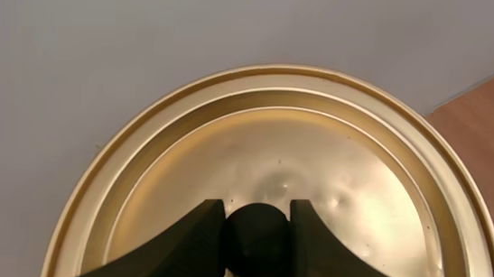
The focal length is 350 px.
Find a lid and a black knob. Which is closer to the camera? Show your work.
Lid: pixel (275, 135), depth ≈ 15.8 cm
Black knob: pixel (256, 235), depth ≈ 11.3 cm
Compare the depths: 11.3 < 15.8
Answer: black knob
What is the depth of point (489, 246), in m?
0.127
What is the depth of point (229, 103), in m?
0.158
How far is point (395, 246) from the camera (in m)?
0.139
